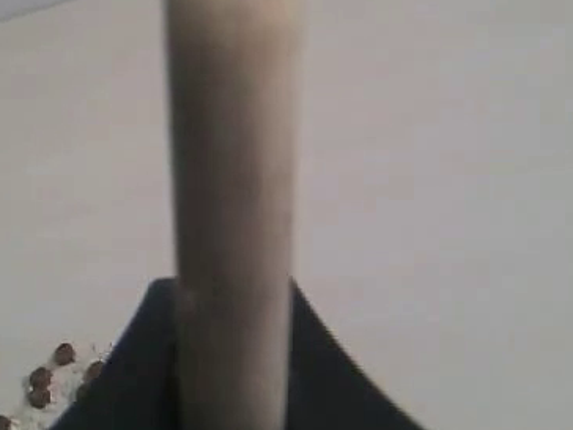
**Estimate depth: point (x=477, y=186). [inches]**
11.8 in, roughly.

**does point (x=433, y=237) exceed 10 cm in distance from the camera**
yes

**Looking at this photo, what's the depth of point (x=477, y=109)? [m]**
I'd say 0.328 m.

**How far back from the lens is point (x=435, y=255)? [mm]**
The camera is 285 mm from point (x=435, y=255).

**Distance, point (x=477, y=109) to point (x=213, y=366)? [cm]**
Straight line: 27.2 cm.

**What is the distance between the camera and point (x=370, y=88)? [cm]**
It's 35.4 cm away.

